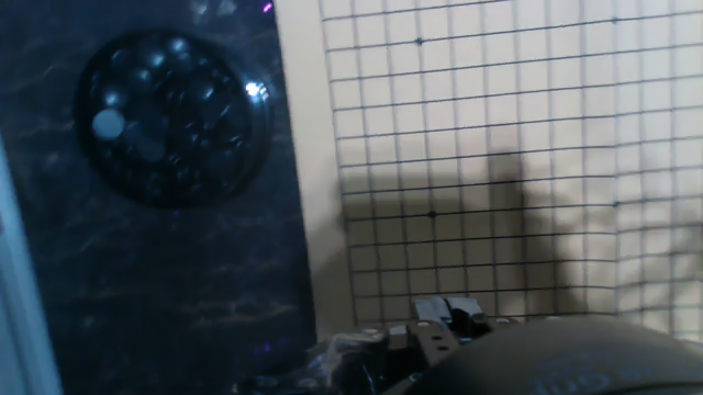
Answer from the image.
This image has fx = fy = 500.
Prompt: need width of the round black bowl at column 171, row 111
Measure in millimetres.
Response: Maybe 135 millimetres.

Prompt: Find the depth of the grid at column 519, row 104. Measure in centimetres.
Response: That's 38.1 centimetres.

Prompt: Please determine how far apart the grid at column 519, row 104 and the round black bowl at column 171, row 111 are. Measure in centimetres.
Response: I'd say 25.6 centimetres.

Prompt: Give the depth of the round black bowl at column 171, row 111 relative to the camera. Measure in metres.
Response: 0.351 metres from the camera.

